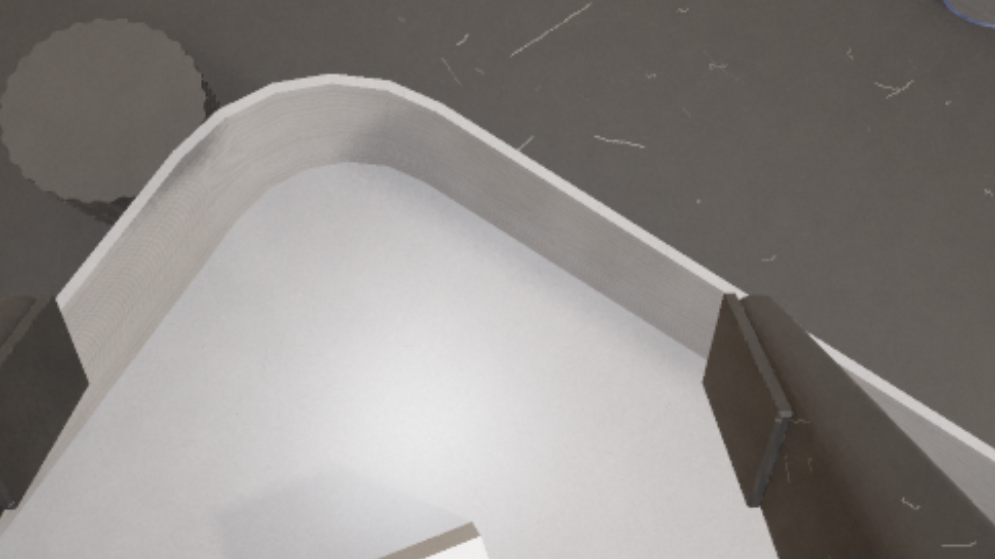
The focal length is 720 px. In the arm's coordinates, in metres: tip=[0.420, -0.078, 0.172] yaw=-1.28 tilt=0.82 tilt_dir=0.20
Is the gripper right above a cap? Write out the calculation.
Cap: pixel (101, 112)
Spot straight below the gripper: (393, 359)
Gap right in the picture ~ -0.066 m
Gap up in the picture ~ 0.053 m
Picture right, in the arm's axes = (cos(yaw), sin(yaw)) = (cos(-1.28), sin(-1.28)) = (0.287, -0.958)
Picture up, in the arm's axes = (-sin(yaw), cos(yaw)) = (0.958, 0.287)
Move = gap right * picture right + gap up * picture up = -0.066 * (0.287, -0.958) + 0.053 * (0.958, 0.287) = (0.032, 0.078) m
Target = tip + move = (0.420, -0.078) + (0.032, 0.078) = (0.452, 0.000) m
Distance to move = sqrt(0.032**2 + 0.078**2) = 0.084 m
Lined up (within 0.02 m)? 0.084 >= 0.02, so no
